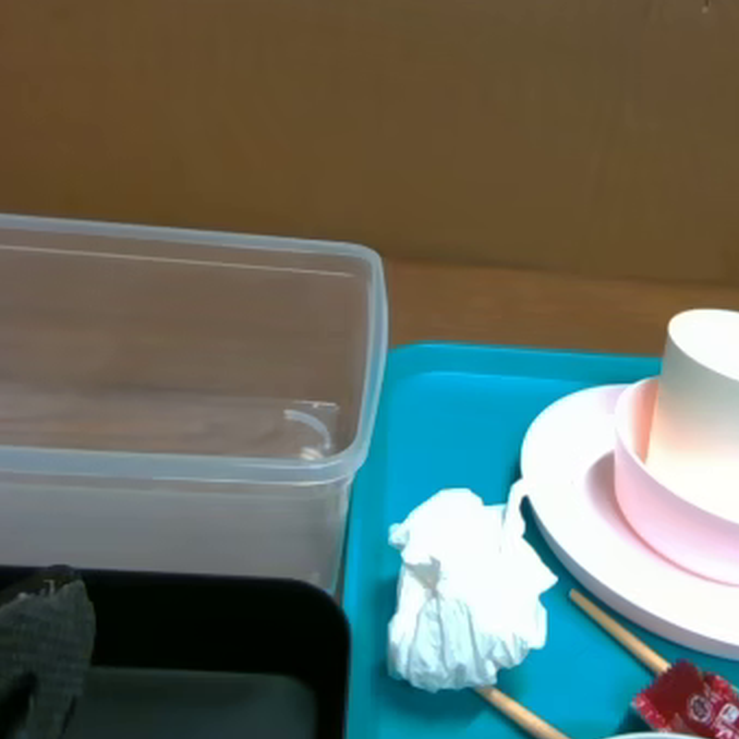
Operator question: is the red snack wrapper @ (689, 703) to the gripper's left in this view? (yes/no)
No.
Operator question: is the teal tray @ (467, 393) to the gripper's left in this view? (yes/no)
No.
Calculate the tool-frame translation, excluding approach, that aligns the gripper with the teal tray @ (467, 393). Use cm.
2.1 to the right, then 14.3 down
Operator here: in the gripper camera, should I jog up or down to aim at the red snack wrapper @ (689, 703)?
down
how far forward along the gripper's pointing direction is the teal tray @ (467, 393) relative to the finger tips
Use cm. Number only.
31.5
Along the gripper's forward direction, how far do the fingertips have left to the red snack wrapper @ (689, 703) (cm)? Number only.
9.1
